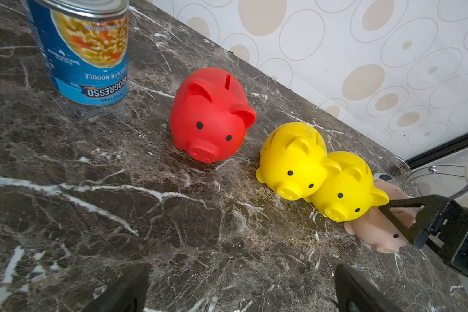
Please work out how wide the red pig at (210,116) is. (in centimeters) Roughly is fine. It measures about 9 centimeters.
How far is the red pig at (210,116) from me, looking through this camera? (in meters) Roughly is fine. Close to 0.21 meters.
